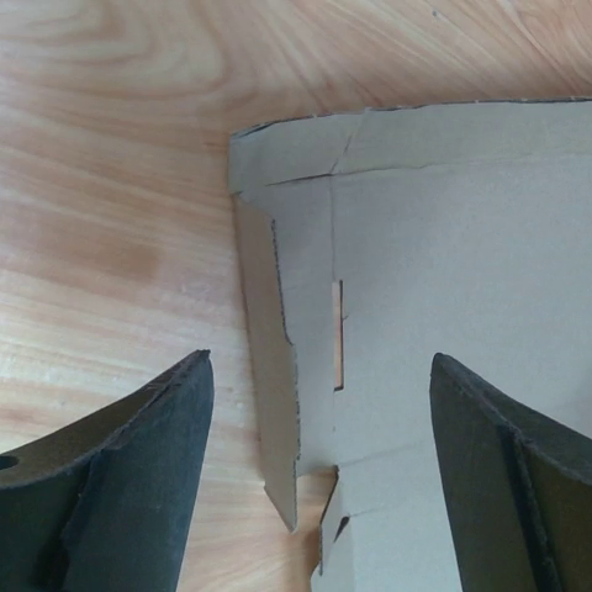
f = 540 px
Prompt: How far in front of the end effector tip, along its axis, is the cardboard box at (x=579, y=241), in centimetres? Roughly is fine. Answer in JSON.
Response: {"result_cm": 9}

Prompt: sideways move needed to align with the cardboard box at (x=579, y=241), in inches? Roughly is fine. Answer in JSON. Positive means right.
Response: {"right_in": 5}

